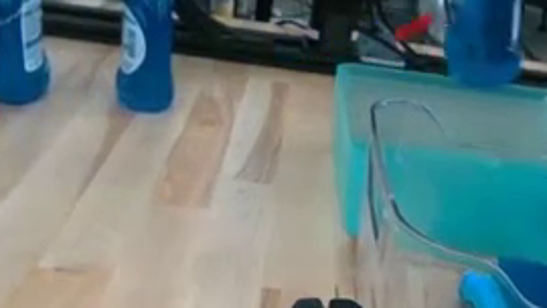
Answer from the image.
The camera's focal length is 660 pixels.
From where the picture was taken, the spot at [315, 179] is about 0.520 m away.
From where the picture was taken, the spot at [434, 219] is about 0.438 m away.
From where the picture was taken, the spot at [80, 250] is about 0.397 m away.
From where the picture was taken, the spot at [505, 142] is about 0.620 m away.
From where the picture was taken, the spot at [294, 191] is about 0.498 m away.
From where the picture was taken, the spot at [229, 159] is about 0.536 m away.
